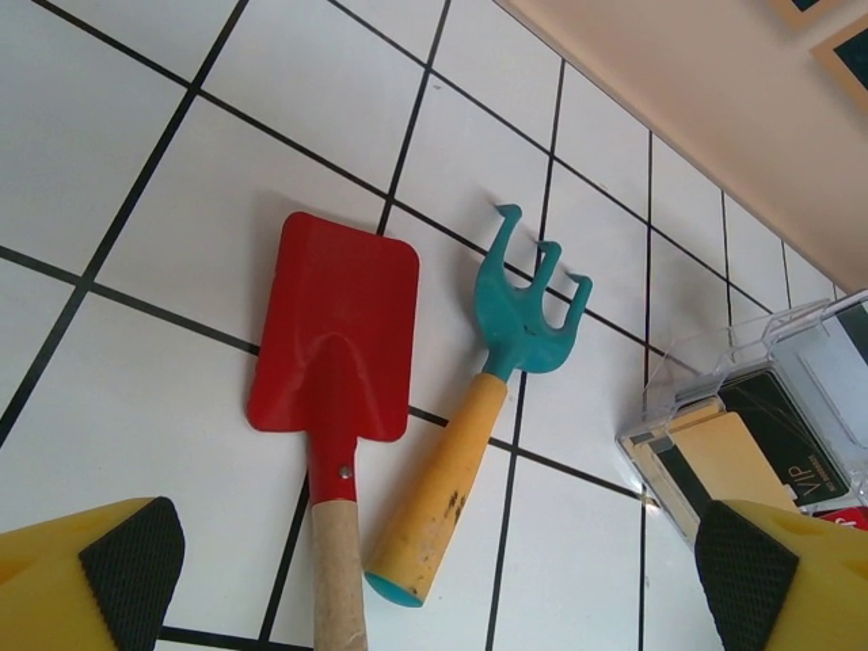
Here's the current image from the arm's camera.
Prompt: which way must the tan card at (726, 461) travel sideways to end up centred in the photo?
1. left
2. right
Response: 1

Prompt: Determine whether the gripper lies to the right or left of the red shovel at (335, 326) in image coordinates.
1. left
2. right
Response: 2

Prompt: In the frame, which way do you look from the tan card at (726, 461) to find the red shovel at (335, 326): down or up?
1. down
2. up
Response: 2

